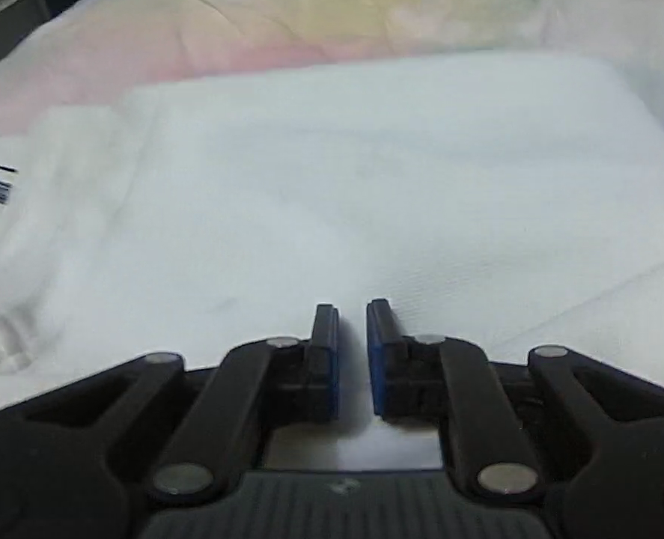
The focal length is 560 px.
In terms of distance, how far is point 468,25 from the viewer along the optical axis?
1.284 feet

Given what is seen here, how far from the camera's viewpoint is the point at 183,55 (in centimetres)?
45.1

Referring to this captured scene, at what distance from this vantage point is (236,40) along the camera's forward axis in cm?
45.1

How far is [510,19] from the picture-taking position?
382 millimetres

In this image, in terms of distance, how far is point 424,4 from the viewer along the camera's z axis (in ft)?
1.42

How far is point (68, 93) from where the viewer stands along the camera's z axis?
1.462ft

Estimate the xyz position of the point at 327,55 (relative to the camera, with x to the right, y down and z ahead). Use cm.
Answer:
(-0.4, -16.6, 41.2)

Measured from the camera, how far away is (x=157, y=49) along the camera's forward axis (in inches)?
18.34

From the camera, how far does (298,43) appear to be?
0.43m

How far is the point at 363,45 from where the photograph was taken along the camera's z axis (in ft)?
1.34
